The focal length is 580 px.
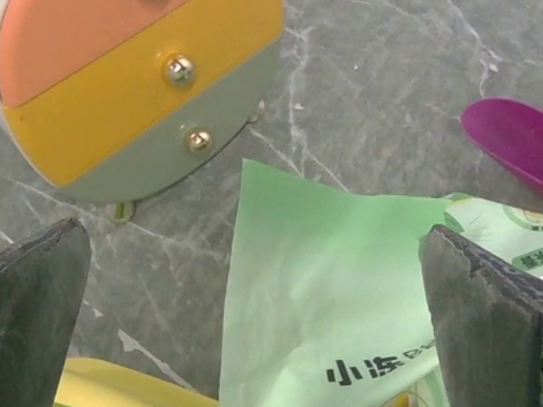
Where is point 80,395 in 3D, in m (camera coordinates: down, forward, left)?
(0.090, 0.280, 0.090)

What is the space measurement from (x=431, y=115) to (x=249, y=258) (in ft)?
1.156

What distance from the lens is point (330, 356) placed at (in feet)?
0.816

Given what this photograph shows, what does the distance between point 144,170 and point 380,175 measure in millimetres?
199

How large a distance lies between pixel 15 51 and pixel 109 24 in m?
0.059

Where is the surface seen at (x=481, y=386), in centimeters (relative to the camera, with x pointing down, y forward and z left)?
(3.3, 10.7, -3.8)

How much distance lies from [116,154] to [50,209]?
0.134m

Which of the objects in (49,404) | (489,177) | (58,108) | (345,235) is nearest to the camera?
(49,404)

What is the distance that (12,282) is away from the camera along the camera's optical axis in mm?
109

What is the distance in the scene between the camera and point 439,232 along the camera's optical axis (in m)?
0.136

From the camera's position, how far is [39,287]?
4.75 inches

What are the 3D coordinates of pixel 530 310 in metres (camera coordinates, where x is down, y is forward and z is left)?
(0.016, 0.089, -0.039)

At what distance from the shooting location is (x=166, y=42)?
394mm

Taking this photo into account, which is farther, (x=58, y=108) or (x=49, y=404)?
(x=58, y=108)

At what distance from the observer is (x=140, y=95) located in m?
0.405

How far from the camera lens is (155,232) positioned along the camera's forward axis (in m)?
0.496

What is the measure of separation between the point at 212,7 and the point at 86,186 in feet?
0.518

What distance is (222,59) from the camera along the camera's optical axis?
44.2cm

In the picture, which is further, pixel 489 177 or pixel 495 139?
pixel 489 177

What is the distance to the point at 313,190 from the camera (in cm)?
27.3

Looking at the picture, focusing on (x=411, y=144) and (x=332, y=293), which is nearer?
(x=332, y=293)

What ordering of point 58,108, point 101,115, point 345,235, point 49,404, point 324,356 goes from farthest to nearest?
point 101,115
point 58,108
point 345,235
point 324,356
point 49,404

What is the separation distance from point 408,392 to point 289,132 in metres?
0.333
